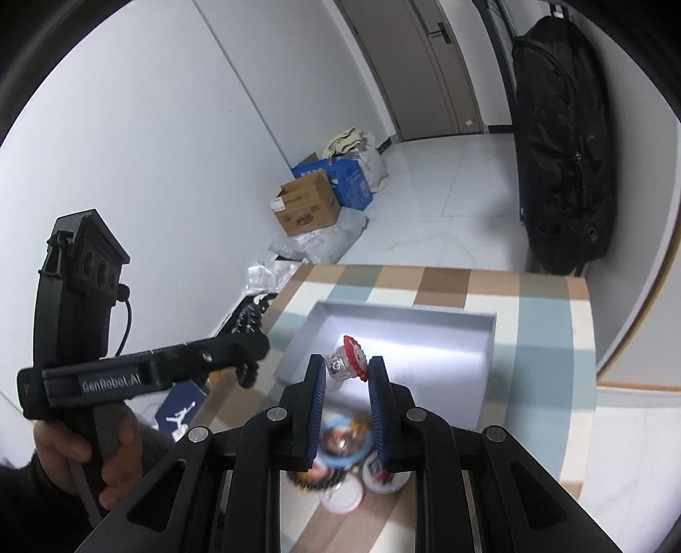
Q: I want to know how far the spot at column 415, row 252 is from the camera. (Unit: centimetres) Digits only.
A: 102.9
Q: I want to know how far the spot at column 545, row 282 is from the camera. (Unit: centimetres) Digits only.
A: 23.8
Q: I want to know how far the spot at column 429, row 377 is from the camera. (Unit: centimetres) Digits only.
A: 23.0
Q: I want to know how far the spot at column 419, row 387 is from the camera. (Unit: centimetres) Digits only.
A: 22.7
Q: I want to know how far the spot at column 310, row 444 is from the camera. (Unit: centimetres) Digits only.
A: 7.2
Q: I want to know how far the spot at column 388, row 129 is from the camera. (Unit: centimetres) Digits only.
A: 214.4
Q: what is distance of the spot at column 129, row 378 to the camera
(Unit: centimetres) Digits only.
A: 7.1
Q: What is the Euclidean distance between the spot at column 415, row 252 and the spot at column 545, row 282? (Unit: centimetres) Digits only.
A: 80.8
